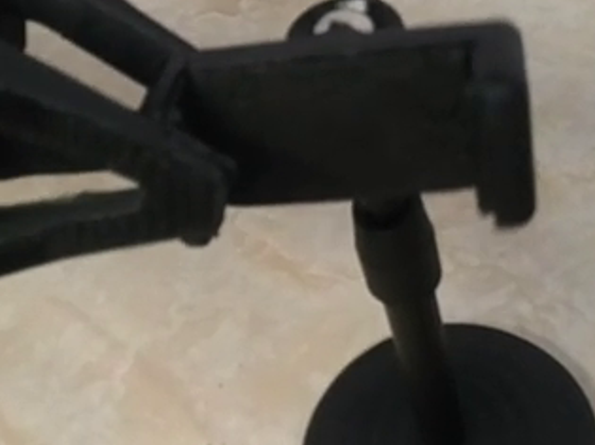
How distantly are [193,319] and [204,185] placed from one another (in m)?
0.264

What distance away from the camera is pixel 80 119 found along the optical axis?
0.168m

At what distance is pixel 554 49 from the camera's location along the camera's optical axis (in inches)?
19.21

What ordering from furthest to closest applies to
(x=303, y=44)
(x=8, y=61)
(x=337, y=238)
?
(x=337, y=238), (x=303, y=44), (x=8, y=61)

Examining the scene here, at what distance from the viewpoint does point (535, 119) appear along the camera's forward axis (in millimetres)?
461

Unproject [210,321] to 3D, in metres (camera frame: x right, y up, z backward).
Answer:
(-0.039, -0.045, -0.434)

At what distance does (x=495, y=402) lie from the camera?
358 millimetres

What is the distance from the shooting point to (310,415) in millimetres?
392

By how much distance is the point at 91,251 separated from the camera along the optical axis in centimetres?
18.8

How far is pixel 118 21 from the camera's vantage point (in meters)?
0.194

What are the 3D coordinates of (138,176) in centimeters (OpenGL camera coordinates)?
(-2.9, 0.9, -17.7)

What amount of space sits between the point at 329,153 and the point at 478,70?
1.46 inches

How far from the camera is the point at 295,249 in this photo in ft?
1.472

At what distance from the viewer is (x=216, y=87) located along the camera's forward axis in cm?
19.3

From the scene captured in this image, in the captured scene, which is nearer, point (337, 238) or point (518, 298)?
point (518, 298)

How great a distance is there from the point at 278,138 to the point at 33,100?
0.053 metres

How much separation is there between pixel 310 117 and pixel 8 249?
0.065 m

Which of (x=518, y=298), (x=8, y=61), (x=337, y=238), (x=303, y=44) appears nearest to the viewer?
(x=8, y=61)

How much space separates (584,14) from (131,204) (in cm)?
38.1

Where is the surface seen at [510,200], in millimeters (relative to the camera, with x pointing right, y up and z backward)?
(40, 4, -180)

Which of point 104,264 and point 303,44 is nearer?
point 303,44

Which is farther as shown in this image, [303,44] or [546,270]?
[546,270]

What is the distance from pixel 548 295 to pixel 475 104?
24.4cm
